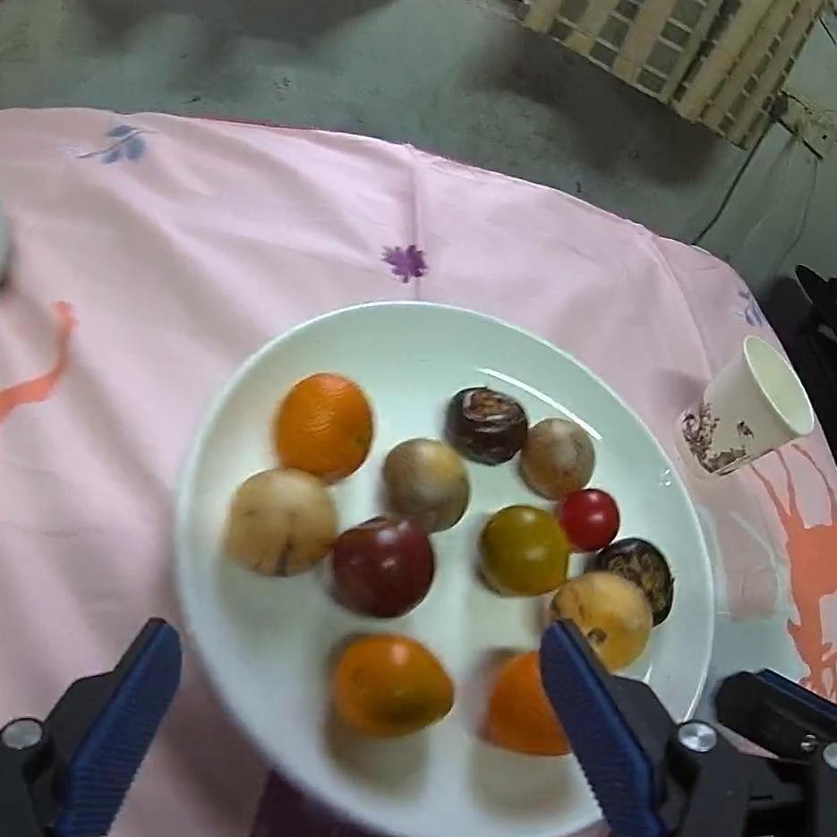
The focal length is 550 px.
Q: In a photo editor, should I drag the paper cup at (748, 411) left or right to bring it horizontally closer to the plum at (383, 567)?
A: left
Q: With image rows numbered from the top starting at zero, is the row number of the plum at (383, 567) larger than that of the paper cup at (748, 411)?
A: yes
Q: Looking from the bottom of the picture upward, is the paper cup at (748, 411) seen later than the plum at (383, 567)?
A: yes
